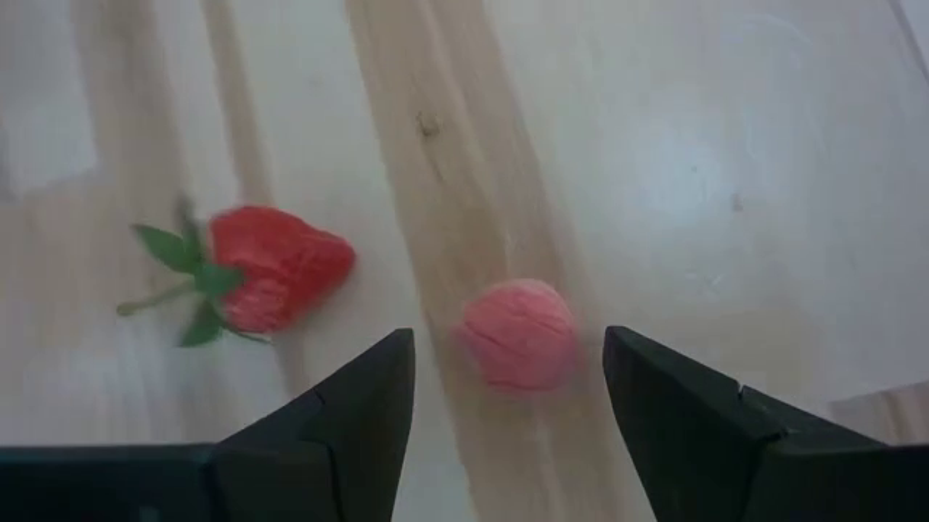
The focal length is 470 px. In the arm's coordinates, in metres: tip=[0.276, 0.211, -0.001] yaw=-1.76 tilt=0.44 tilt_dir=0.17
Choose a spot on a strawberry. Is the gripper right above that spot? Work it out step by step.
Strawberry: pixel (282, 263)
Where the gripper would land: (513, 342)
Offset right in the picture: about -0.052 m
Offset up in the picture: about 0.018 m
Picture right, in the arm's axes = (cos(yaw), sin(yaw)) = (cos(-1.76), sin(-1.76)) = (-0.188, -0.982)
Picture up, in the arm's axes = (-sin(yaw), cos(yaw)) = (0.982, -0.188)
Move = offset right * picture right + offset up * picture up = -0.052 * (-0.188, -0.982) + 0.018 * (0.982, -0.188) = (0.027, 0.048) m
Target = tip + move = (0.276, 0.211) + (0.027, 0.048) = (0.303, 0.259) m
Length of the move = sqrt(0.027^2 + 0.048^2) = 0.055 m
Lined up (within 0.02 m)? 0.055 >= 0.02, so no
